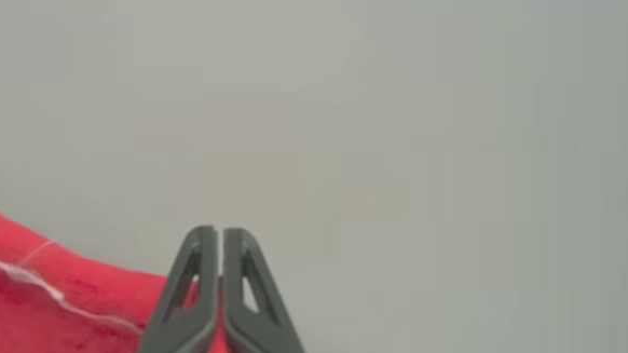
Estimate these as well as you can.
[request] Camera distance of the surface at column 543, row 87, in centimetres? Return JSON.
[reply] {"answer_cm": 30.6}
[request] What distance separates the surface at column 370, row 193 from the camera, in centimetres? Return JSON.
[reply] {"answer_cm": 35.1}
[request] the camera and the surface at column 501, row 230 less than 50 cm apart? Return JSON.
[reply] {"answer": true}
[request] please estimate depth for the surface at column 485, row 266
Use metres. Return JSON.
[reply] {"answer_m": 0.350}
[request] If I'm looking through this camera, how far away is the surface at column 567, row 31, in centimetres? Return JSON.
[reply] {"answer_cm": 29.5}
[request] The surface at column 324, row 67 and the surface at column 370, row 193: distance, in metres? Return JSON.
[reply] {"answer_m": 0.085}
